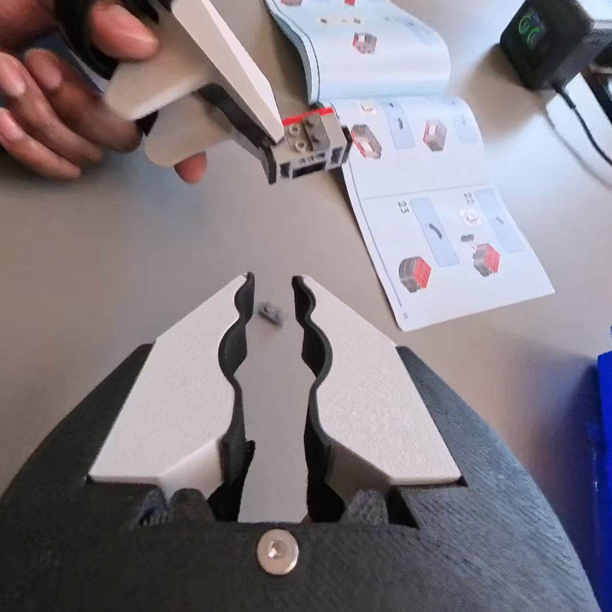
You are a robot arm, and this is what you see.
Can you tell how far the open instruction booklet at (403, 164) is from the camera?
26.8 centimeters
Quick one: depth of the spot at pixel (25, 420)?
15.6 centimeters
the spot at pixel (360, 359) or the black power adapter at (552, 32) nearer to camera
The spot at pixel (360, 359)
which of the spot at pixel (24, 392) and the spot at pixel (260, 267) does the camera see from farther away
The spot at pixel (260, 267)
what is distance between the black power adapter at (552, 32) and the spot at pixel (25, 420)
48.0 centimeters
